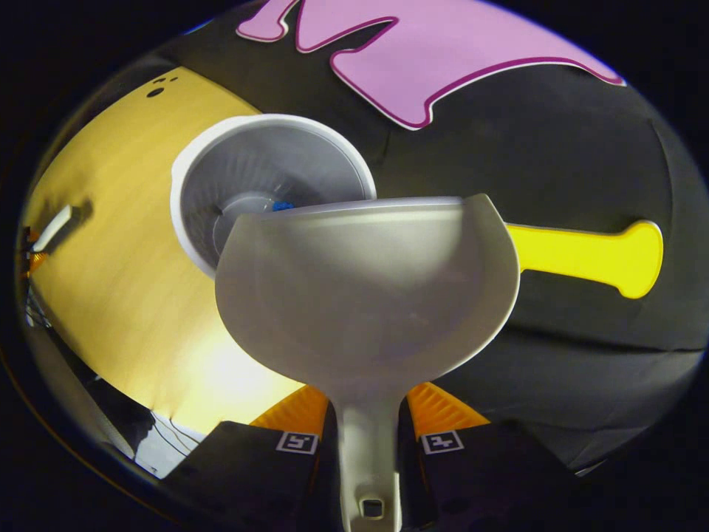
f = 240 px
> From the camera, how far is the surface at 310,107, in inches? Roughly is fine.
11 inches
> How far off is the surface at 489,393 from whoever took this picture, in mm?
513 millimeters
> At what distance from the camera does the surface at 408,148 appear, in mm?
258 millimeters
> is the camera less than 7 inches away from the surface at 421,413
yes
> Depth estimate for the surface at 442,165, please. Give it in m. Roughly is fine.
0.25 meters
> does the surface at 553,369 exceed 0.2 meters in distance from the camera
yes
